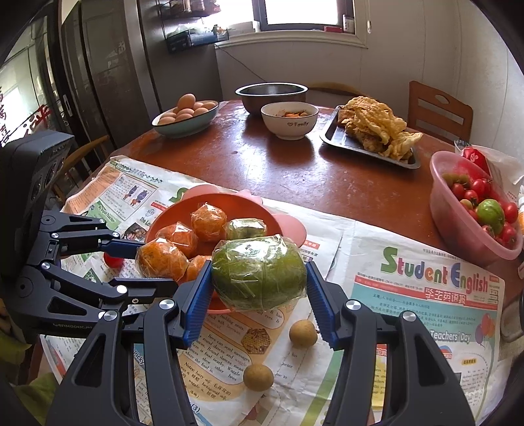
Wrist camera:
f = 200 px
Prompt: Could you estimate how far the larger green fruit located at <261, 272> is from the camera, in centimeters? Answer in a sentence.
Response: Along the camera's viewing axis, the larger green fruit located at <261, 272> is 9.5cm out.

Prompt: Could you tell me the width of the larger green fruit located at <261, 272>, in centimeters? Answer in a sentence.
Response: To fit around the larger green fruit located at <261, 272>, the fingers should spread 5.0cm.

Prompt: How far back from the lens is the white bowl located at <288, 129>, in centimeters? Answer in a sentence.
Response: The depth of the white bowl located at <288, 129> is 33.9cm.

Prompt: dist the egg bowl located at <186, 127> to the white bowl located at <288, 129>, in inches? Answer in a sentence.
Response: A string stretched from the egg bowl located at <186, 127> to the white bowl located at <288, 129> would measure 9.4in.

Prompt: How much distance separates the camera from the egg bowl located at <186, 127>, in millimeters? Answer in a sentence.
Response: From where the picture was taken, the egg bowl located at <186, 127> is about 413mm away.

